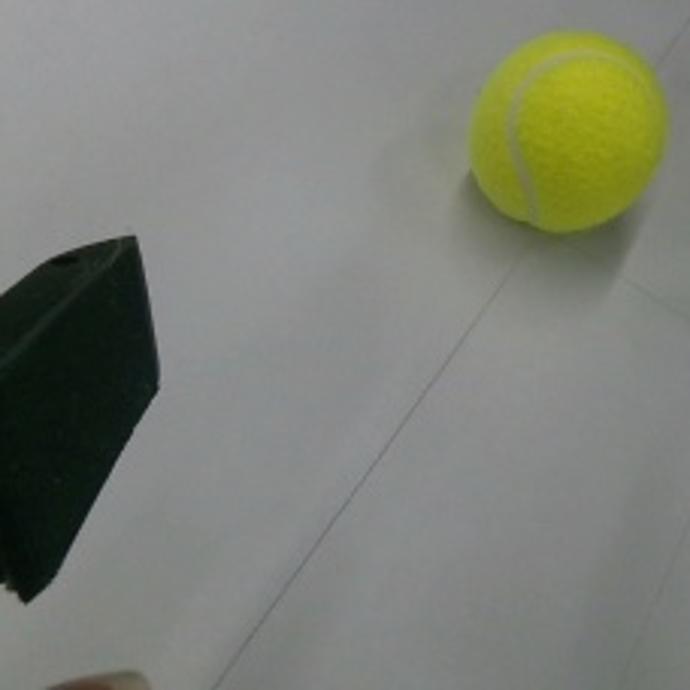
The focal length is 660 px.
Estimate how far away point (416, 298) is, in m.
0.23
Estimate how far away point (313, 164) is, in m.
0.25
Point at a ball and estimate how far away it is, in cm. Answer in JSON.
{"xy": [570, 131], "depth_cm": 20.0}
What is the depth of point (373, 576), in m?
0.19
